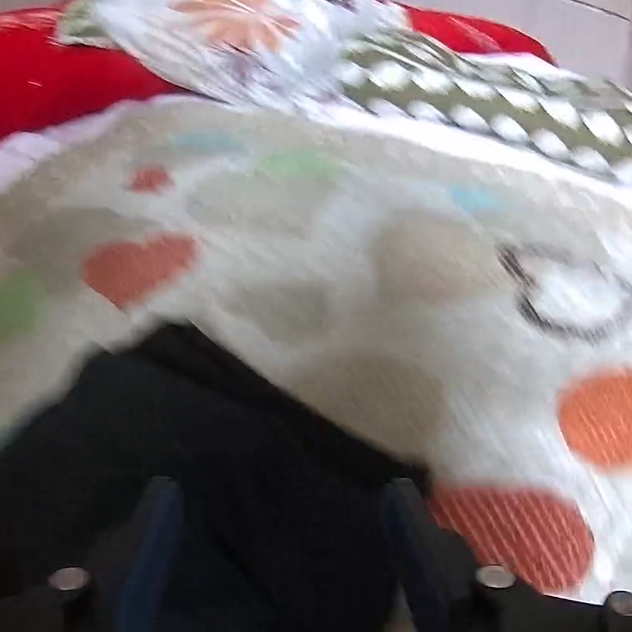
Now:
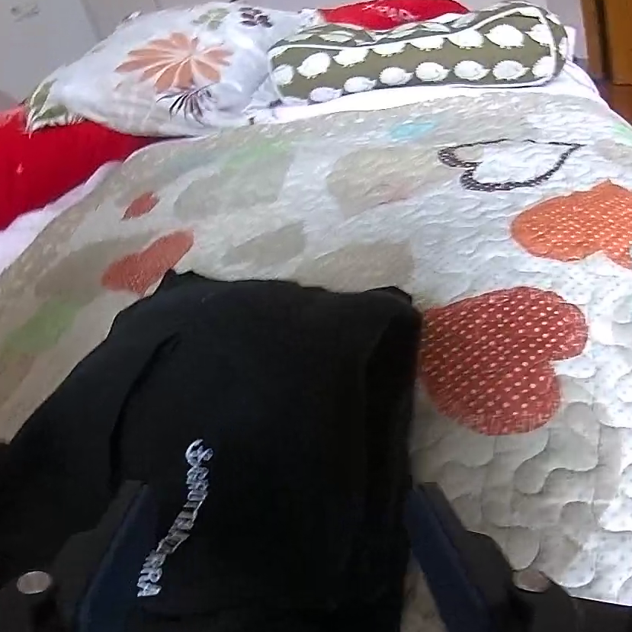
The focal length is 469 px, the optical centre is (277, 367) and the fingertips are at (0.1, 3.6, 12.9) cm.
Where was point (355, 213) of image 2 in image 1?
[393, 299]
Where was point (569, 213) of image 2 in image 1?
[618, 399]
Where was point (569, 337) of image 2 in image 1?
[572, 567]
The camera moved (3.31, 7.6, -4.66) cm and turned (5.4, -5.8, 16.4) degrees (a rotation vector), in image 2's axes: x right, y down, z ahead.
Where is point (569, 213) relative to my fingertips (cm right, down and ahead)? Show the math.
Match in image 1: (618, 399)
Lens distortion: too large to triangulate
Estimated depth ≈ 24.2 cm
Right of the camera ≈ 18.4 cm
Down from the camera ≈ -9.7 cm
From the fingertips = (right, down, depth) - fingertips = (18.4, -9.7, 24.2) - (0.1, 3.6, 12.9) = (18.3, -13.3, 11.3) cm
Between the fingers? no
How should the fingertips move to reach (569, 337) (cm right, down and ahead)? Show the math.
Match in image 1: (572, 567)
Lens distortion: too large to triangulate
Estimated depth ≈ 19.3 cm
Right of the camera ≈ 14.0 cm
Down from the camera ≈ -1.4 cm
From the fingertips = (right, down, depth) - fingertips = (14.0, -1.4, 19.3) - (0.1, 3.6, 12.9) = (13.9, -5.0, 6.4) cm
Between the fingers? no
